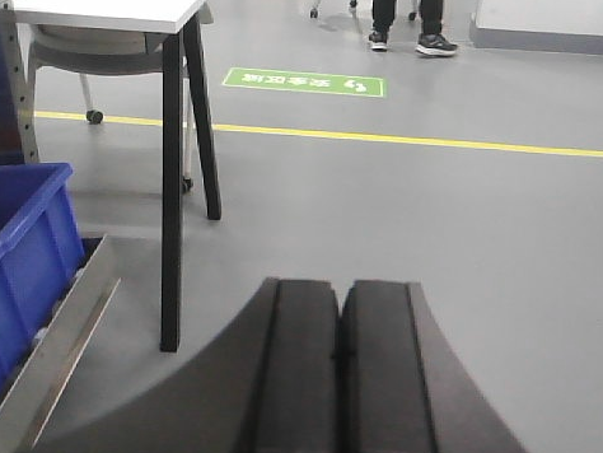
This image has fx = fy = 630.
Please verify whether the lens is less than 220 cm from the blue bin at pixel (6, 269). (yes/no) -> yes
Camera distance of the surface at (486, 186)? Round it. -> 216 cm
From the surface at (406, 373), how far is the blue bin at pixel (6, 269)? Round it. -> 90 cm
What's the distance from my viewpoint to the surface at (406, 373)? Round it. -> 9 cm
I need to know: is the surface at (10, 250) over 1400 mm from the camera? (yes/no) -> no
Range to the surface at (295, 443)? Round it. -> 7 cm
